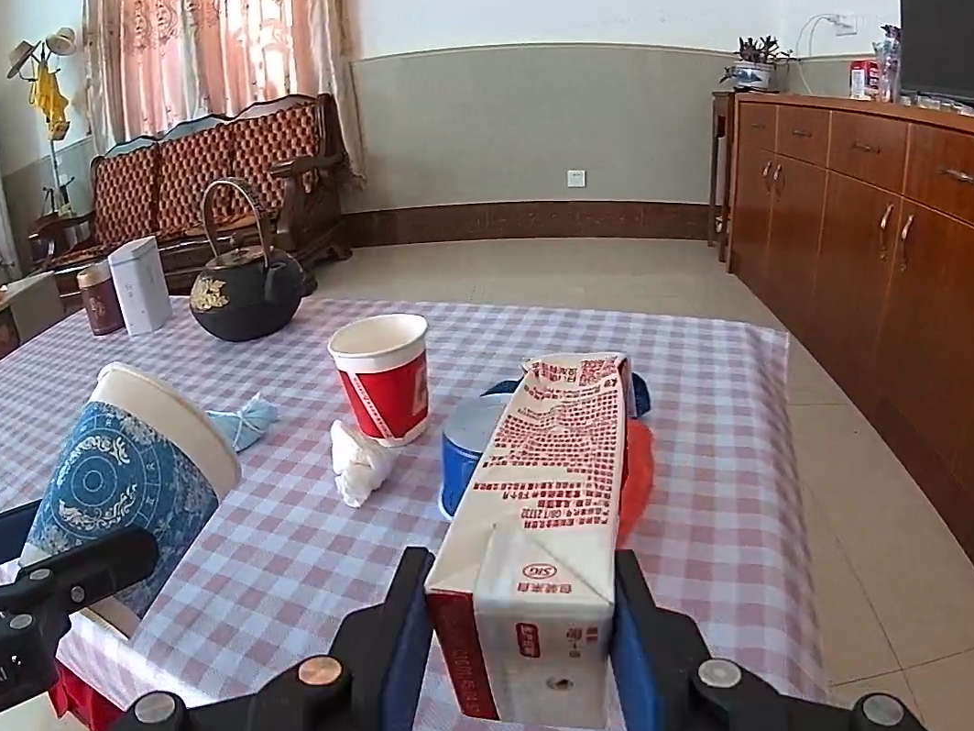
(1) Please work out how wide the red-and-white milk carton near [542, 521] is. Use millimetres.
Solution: 35 mm
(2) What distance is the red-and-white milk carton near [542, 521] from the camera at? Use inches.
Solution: 4.6 in
